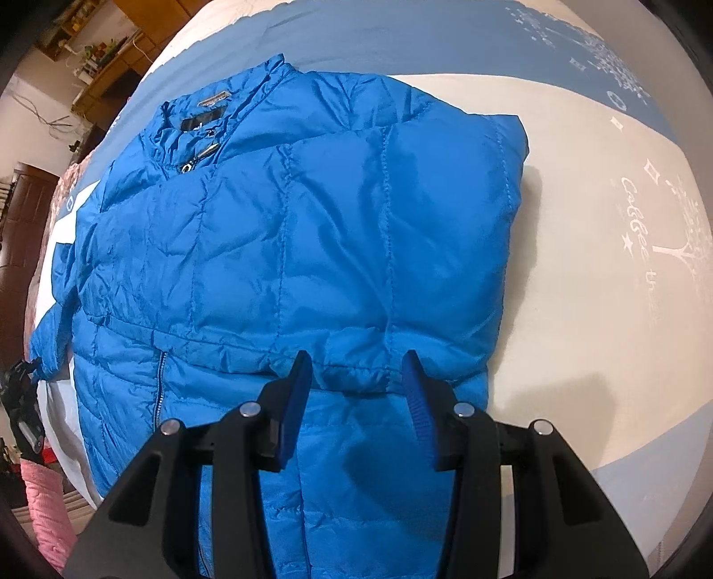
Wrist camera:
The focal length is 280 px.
Prompt: I'd like the distance from the camera to the collar at pixel <223, 103>. Measure in cm.
Response: I'd estimate 20.7 centimeters.

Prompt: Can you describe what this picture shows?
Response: A blue quilted jacket lies on a bed with a cream and blue-grey patterned cover, with a dark two-fingered gripper in the foreground and part of a room at the upper left.

Prompt: Compute the depth of the zipper at pixel <159, 388> in camera coordinates. Measure in cm.
Response: I'd say 17.0 centimeters.

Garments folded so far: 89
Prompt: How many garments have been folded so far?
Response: 89 garments

Prompt: For the log: distance between the collar at pixel <223, 103> and the zipper at pixel <159, 388>? Measure in cm.
Response: I'd say 27.5 centimeters.

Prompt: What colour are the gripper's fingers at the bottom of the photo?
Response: The gripper's fingers are black.

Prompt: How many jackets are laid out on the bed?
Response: There is one jacket laid out.

